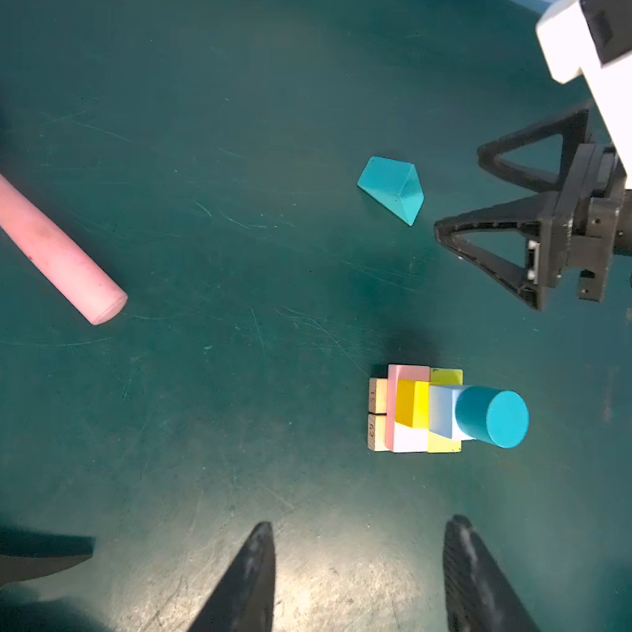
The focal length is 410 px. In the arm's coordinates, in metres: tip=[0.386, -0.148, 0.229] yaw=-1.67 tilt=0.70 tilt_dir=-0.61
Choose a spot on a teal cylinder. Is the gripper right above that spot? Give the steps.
Teal cylinder: pixel (488, 411)
Where the gripper would land: (236, 423)
Error right in the picture ≈ 0.123 m
Error up in the picture ≈ 0.012 m
Picture right, in the arm's axes = (cos(yaw), sin(yaw)) = (cos(-1.67), sin(-1.67)) = (-0.099, -0.995)
Picture up, in the arm's axes = (-sin(yaw), cos(yaw)) = (0.995, -0.099)
Move = error right × picture right + error up × picture up = 0.123 × (-0.099, -0.995) + 0.012 × (0.995, -0.099) = (0.000, -0.124) m
New position = tip + move = (0.386, -0.148) + (0.000, -0.124) = (0.386, -0.272) m
Distance to move = √(0.000² + (-0.124)²) = 0.124 m
Lined up (within 0.02 m)? 0.124 ≥ 0.02, so no
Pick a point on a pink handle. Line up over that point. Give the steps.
Pink handle: pixel (60, 259)
Where the gripper would land: (236, 423)
Error right in the picture ≈ -0.105 m
Error up in the picture ≈ 0.095 m
Picture right, in the arm's axes = (cos(yaw), sin(yaw)) = (cos(-1.67), sin(-1.67)) = (-0.099, -0.995)
Picture up, in the arm's axes = (-sin(yaw), cos(yaw)) = (0.995, -0.099)
Move = error right × picture right + error up × picture up = -0.105 × (-0.099, -0.995) + 0.095 × (0.995, -0.099) = (0.105, 0.095) m
New position = tip + move = (0.386, -0.148) + (0.105, 0.095) = (0.491, -0.053) m
Distance to move = √(0.105² + 0.095²) = 0.142 m
Lined up to begin with (within 0.02 m)? 0.142 ≥ 0.02, so no
